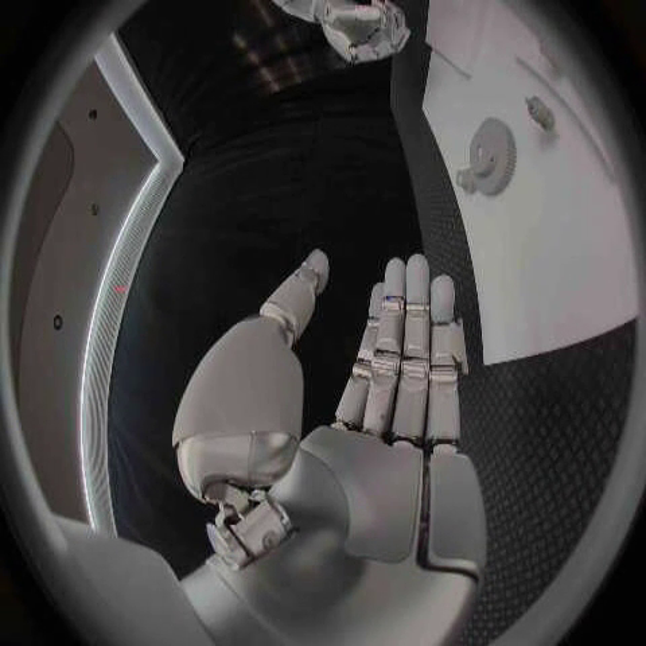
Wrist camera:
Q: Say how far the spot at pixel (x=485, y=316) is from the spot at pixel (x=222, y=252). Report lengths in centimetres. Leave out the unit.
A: 99.4
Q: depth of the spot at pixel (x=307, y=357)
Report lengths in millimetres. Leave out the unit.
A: 604
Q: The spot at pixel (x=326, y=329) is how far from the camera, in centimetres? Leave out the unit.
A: 61.6
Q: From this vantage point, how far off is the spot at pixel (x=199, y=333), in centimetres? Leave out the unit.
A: 65.4
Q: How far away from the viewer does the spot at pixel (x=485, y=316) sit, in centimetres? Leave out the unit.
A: 14.3
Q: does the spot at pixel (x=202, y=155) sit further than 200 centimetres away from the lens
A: no
